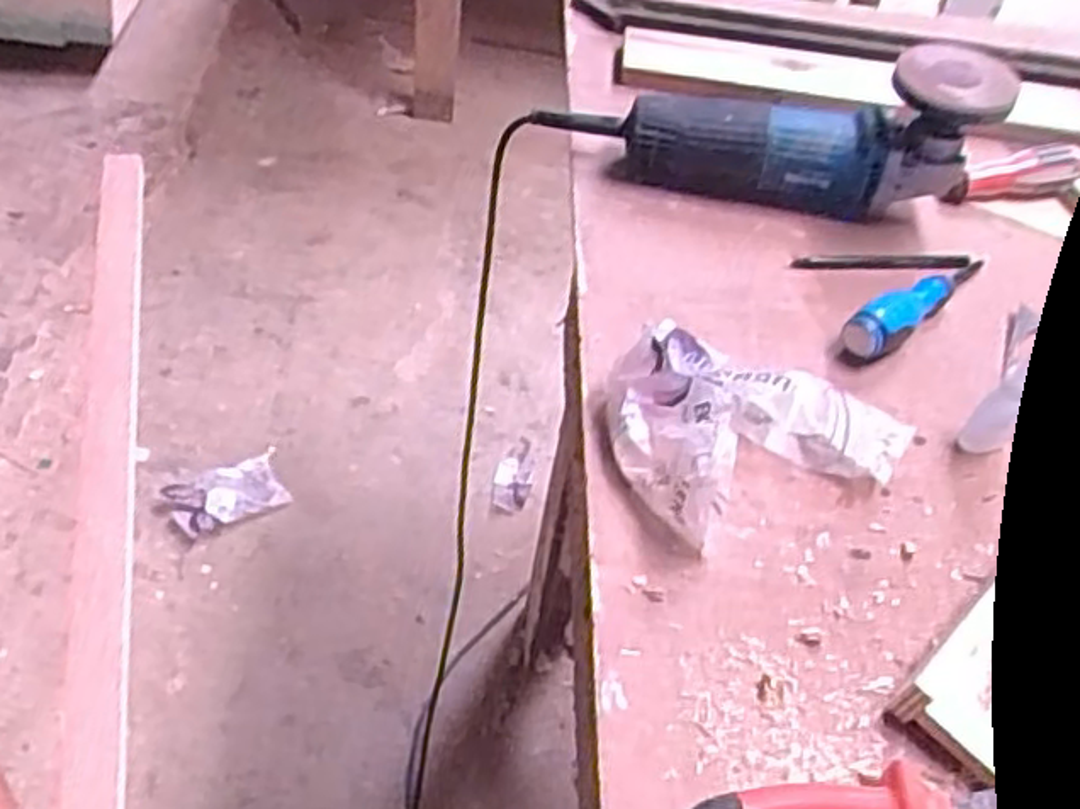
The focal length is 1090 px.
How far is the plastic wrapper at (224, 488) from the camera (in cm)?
162.1
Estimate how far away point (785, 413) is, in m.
0.60
